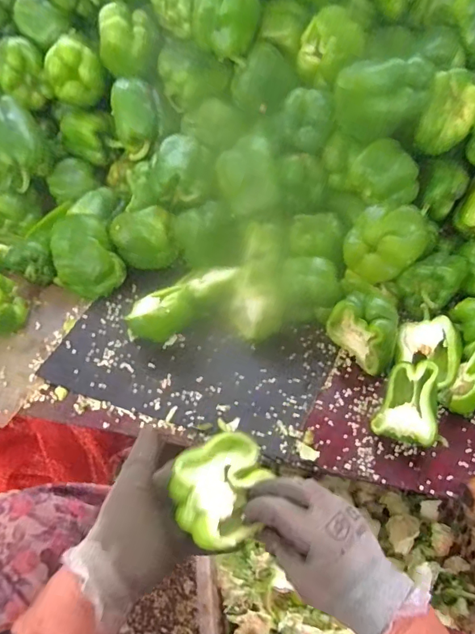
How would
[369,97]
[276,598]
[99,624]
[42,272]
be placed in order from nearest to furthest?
[99,624]
[276,598]
[369,97]
[42,272]

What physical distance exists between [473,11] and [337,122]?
0.736 feet

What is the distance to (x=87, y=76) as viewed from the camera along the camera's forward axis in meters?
0.827

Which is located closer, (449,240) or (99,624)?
(99,624)

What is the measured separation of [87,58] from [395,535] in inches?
33.91

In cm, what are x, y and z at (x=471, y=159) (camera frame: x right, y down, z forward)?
(32.6, -21.1, 63.5)

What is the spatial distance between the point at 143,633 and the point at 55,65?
0.920 m

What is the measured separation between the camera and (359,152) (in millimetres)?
650

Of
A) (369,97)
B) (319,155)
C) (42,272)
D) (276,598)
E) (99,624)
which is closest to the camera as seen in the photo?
(99,624)

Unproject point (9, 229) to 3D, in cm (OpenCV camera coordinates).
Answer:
(-38.1, -13.7, 85.9)

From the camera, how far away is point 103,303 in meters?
0.761

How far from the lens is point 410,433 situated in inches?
20.18

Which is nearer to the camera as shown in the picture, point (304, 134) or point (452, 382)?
point (452, 382)

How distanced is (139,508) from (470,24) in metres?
0.733

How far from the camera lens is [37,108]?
91.6 centimetres

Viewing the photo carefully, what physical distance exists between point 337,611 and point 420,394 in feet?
0.990

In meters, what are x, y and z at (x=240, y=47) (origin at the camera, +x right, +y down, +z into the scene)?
(0.013, -0.389, 0.757)

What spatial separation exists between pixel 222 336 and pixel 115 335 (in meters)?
0.166

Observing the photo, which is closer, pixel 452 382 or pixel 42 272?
pixel 452 382

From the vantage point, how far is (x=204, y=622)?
0.456 meters

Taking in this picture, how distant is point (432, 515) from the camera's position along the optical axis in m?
0.568

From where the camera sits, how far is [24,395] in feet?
2.208

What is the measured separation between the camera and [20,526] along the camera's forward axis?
385mm
